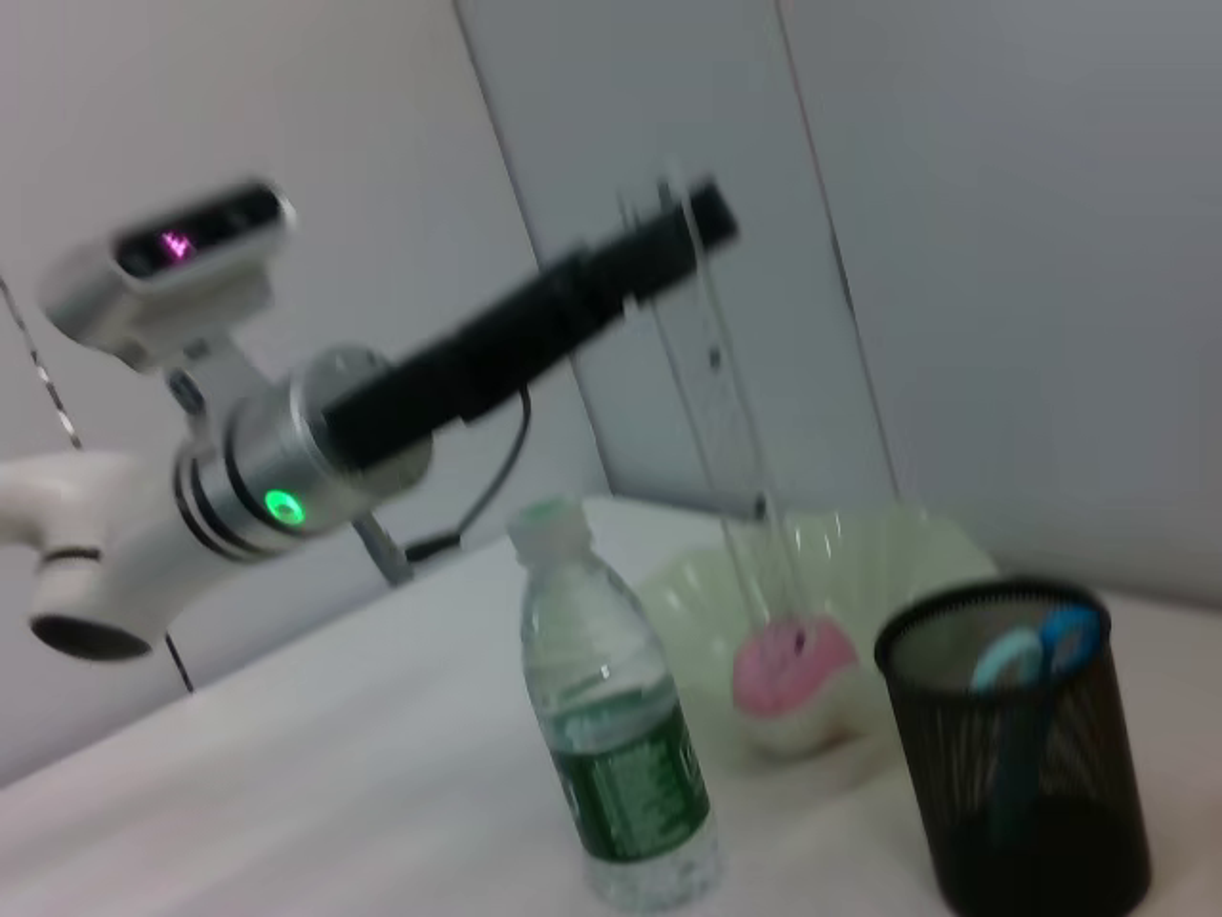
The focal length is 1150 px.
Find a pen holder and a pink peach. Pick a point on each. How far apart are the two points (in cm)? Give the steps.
Pen holder: at (1022, 784), depth ≈ 40.0 cm
Pink peach: at (799, 671), depth ≈ 55.3 cm
Difference in the image plane ≈ 5.4 cm
Depth difference = 55.3 − 40.0 = 15.3 cm
Total distance = √(difference in the image plane² + depth difference²) = √(5.4² + 15.3²) = 16.2 cm
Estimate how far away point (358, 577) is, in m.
0.986
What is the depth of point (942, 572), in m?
0.620
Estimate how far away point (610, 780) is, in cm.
47.1
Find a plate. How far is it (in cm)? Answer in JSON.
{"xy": [919, 543], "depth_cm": 64.7}
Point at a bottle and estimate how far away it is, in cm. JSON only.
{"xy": [617, 747], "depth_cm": 46.7}
